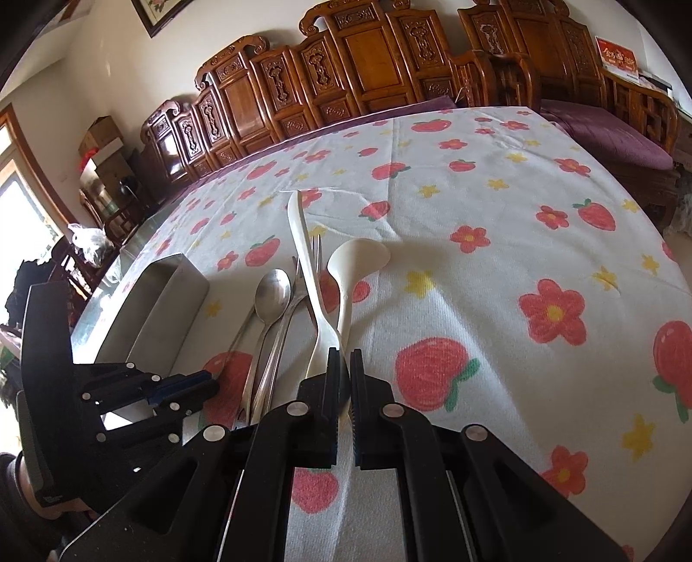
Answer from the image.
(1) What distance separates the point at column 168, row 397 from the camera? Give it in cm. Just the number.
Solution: 15.0
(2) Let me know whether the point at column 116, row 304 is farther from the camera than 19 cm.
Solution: Yes
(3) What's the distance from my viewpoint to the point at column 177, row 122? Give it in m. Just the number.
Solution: 1.206
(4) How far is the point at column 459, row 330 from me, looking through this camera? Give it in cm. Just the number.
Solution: 16.6
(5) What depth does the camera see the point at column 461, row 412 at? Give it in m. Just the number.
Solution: 0.133
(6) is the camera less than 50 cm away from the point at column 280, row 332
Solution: Yes
